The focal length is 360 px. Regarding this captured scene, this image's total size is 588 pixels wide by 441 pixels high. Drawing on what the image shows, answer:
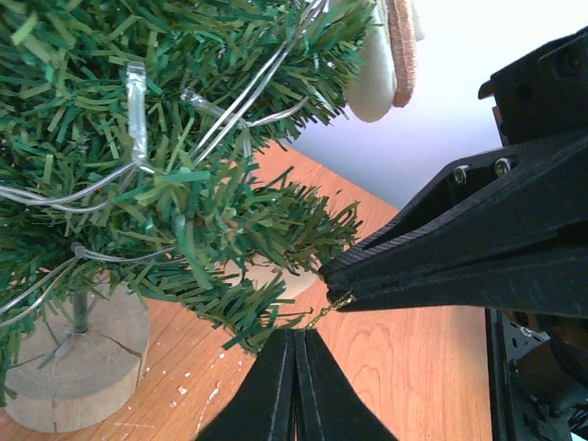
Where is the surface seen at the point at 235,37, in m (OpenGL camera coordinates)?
(-0.019, 0.063, -0.121)

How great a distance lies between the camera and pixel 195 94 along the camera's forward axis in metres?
0.137

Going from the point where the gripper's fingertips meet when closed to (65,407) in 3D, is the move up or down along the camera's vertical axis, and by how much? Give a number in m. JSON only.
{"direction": "down", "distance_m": 0.079}

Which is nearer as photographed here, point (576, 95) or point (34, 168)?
point (576, 95)

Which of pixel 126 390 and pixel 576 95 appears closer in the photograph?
pixel 576 95

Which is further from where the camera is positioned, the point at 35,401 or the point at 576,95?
the point at 35,401

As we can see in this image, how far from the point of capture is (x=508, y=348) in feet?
1.498

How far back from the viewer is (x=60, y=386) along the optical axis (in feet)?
0.713

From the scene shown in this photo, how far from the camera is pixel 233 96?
0.136 metres

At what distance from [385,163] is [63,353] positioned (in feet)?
1.972

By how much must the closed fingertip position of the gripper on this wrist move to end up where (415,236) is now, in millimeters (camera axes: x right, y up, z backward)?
(32, 31, -2)

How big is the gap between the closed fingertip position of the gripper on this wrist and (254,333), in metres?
0.023

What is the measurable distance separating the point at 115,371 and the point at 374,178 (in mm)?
586

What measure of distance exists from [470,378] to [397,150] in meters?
0.410

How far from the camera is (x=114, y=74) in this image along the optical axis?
11.6 cm

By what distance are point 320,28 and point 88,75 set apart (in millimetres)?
75

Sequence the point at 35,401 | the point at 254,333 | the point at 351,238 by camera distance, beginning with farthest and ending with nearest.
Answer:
the point at 35,401
the point at 351,238
the point at 254,333

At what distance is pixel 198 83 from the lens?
5.33 inches

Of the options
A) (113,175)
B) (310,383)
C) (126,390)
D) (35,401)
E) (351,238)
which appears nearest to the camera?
(310,383)

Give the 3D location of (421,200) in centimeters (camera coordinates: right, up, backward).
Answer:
(4.6, 0.7, -12.7)

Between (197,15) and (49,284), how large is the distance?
4.45 inches

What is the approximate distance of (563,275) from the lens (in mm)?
88

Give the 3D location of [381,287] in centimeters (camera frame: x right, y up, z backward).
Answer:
(2.5, -1.8, -10.1)

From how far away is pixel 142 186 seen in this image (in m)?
0.085

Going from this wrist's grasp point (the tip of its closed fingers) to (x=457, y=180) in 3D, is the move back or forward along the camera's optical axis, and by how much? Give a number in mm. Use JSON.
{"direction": "forward", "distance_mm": 32}

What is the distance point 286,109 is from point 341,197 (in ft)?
1.531

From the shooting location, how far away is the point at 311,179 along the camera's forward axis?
0.615 meters
